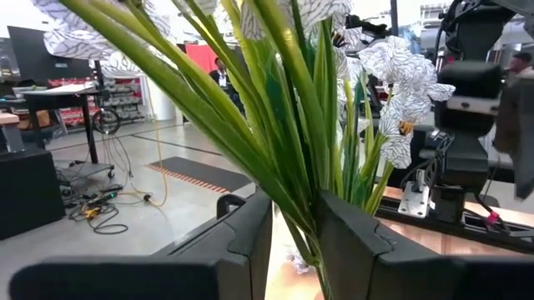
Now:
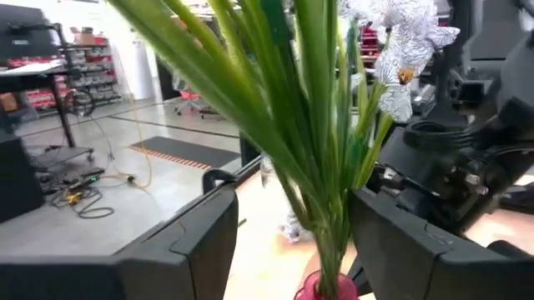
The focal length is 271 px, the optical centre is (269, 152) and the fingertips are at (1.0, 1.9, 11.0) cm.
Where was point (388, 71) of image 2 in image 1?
[388, 124]
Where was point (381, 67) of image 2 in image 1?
[382, 121]
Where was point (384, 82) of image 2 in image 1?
[384, 133]
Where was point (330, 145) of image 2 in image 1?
[334, 186]
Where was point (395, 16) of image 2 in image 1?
[396, 75]
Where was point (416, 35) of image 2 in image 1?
[416, 91]
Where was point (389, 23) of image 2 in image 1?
[390, 80]
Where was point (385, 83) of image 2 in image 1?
[386, 134]
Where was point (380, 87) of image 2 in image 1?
[382, 137]
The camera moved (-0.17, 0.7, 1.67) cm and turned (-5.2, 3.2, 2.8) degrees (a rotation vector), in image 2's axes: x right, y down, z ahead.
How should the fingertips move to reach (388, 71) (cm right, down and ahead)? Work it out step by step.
Match in image 1: (388, 124)
Lens distortion: small
Corrected for the turn = (388, 124) rotated by (5.2, -3.2, -2.8) degrees = (370, 94)
Parallax in y = 94 − 71 = 23 px
Pixels from centre = 94 − 152 = -58 px
Depth = (focal length × move down − pixels from centre × move ahead) ÷ parallax = (271 × 0.7 − (-58) × 1.67) ÷ 23 = (189.7 − (-96.86)) ÷ 23 = 286.56 ÷ 23 = 12.5 cm
Right of the camera = (x − centre x) × depth ÷ focal length = (388 − 269) × 12.5 ÷ 271 = 5.5 cm
Down from the camera = (y − centre y) × depth ÷ focal length = (71 − 152) × 12.5 ÷ 271 = -3.7 cm
Offset = (right, down, depth) − fingertips = (5.5, -3.7, 12.5) − (1.0, 1.9, 11.0) = (4.5, -5.6, 1.5) cm
Would closing now pinch that exact spot? no
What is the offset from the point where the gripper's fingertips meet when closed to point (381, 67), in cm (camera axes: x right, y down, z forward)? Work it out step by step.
Match in image 1: (382, 121)
Lens distortion: small
Corrected for the turn = (382, 121) rotated by (5.2, -3.2, -2.8) degrees = (364, 92)
Parallax in y = 92 − 67 = 25 px
Pixels from centre = 92 − 152 = -60 px
Depth = (focal length × move down − pixels from centre × move ahead) ÷ parallax = (271 × 0.7 − (-60) × 1.67) ÷ 25 = (189.7 − (-100.2)) ÷ 25 = 289.9 ÷ 25 = 11.6 cm
Right of the camera = (x − centre x) × depth ÷ focal length = (381 − 269) × 11.6 ÷ 271 = 4.8 cm
Down from the camera = (y − centre y) × depth ÷ focal length = (67 − 152) × 11.6 ÷ 271 = -3.6 cm
Offset = (right, down, depth) − fingertips = (4.8, -3.6, 11.6) − (1.0, 1.9, 11.0) = (3.8, -5.5, 0.6) cm
Would closing now pinch that exact spot? no
